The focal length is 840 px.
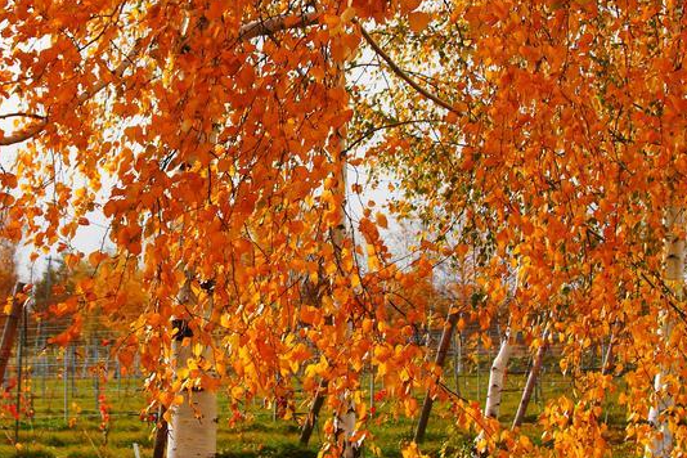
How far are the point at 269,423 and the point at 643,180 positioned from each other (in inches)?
451

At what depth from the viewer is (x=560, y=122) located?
510 cm

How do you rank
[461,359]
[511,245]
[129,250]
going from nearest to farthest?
[129,250]
[511,245]
[461,359]

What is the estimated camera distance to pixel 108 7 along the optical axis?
3044 mm

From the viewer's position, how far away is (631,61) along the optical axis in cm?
646

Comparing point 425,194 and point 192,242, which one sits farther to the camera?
point 425,194

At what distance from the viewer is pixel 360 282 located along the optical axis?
3994 millimetres

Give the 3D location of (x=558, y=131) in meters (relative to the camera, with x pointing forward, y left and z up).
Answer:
(5.51, -1.39, 0.63)

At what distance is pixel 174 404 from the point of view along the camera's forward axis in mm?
4393

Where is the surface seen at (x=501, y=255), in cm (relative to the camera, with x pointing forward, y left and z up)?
(612, -112, -18)

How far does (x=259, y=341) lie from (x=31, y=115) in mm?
1387

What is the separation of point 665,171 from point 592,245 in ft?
2.30

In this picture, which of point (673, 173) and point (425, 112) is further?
point (425, 112)

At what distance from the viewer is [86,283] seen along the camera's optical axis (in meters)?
3.25

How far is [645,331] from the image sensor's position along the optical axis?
19.6 feet

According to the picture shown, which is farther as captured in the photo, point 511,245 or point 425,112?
point 425,112

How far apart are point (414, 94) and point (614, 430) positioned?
11268mm

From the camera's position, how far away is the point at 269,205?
2823 mm

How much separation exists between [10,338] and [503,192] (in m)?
5.40

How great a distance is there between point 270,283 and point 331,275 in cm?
51

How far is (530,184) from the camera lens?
532 cm

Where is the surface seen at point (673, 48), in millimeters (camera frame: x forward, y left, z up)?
(4378, -1683, 930)

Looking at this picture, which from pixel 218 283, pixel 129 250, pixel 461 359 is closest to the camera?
pixel 129 250
